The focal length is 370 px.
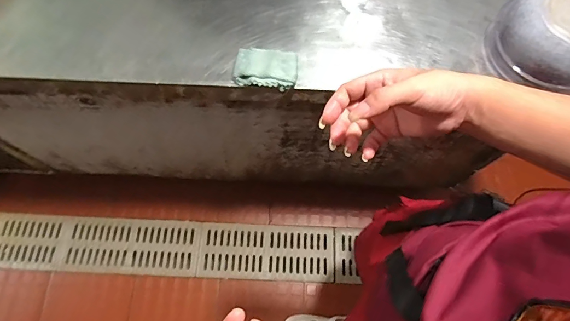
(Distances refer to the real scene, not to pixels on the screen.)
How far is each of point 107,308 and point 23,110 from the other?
2.559 ft

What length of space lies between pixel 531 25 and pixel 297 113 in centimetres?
46.2

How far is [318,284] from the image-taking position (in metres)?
1.355

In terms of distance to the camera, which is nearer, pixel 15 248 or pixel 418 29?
pixel 418 29

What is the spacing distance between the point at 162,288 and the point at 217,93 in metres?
0.895

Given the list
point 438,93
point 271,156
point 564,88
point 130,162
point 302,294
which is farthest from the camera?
point 302,294

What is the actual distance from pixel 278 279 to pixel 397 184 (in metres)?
0.549

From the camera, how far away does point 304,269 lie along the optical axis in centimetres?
137.4

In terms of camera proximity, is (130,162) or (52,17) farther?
(130,162)

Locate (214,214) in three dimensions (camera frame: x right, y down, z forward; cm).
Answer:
(-27.6, 21.0, 144.1)

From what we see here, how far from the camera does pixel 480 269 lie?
0.997 feet

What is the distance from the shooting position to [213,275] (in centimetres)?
134.6

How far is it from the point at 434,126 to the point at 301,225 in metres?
1.076

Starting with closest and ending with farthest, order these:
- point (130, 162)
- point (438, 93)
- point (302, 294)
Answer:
point (438, 93) < point (130, 162) < point (302, 294)

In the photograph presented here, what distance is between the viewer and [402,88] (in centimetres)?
35.2

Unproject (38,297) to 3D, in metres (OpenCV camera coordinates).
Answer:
(-0.917, 0.510, 1.377)

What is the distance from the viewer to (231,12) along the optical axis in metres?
0.775

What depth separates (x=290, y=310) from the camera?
4.319 ft

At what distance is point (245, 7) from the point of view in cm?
78.0

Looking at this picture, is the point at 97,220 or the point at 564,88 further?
the point at 97,220

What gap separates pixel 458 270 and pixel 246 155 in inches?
31.93

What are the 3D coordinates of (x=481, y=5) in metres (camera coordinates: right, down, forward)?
(0.412, -0.325, 0.776)

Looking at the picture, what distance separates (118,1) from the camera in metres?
0.792
